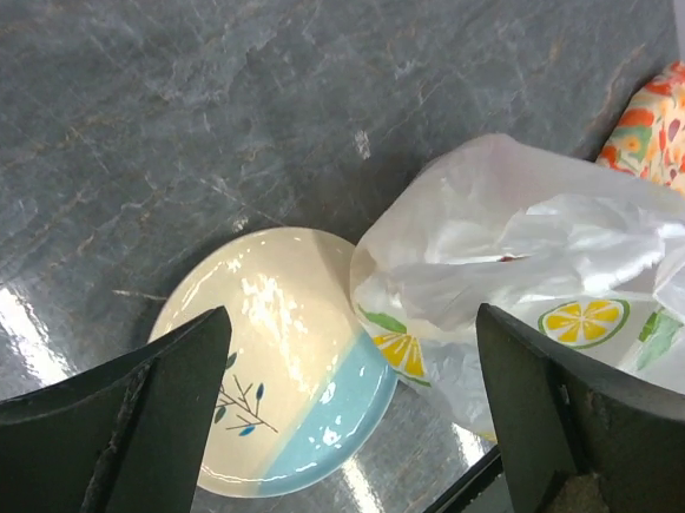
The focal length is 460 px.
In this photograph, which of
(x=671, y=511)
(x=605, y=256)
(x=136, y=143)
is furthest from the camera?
(x=136, y=143)

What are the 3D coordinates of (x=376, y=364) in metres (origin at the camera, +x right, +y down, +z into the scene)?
(0.030, 0.094, 0.400)

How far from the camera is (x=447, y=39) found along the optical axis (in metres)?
0.416

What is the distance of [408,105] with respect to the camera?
402 millimetres

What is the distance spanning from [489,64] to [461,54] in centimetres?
3.8

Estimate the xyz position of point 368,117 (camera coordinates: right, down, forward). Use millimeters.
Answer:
(22, -115, 383)

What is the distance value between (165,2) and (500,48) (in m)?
0.312

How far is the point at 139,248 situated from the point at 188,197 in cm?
4.6

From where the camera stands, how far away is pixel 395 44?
389 mm

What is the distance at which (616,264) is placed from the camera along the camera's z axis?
25.6cm

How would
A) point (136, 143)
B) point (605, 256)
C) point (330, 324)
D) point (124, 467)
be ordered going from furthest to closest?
point (330, 324) → point (136, 143) → point (605, 256) → point (124, 467)

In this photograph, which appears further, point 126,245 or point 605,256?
point 126,245

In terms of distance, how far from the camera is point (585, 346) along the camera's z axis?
278 mm

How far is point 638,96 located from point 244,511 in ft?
2.051

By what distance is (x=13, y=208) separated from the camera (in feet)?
0.892

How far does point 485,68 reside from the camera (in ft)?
1.450

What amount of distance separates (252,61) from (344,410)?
28.3 cm

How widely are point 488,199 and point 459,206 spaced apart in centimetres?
1.9

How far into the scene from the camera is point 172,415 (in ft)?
0.347

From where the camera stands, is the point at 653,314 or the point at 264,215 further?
the point at 264,215

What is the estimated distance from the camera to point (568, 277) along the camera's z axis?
0.257 m

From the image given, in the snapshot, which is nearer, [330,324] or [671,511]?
[671,511]

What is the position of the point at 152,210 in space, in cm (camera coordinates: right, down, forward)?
(-12.5, -3.0, 30.9)
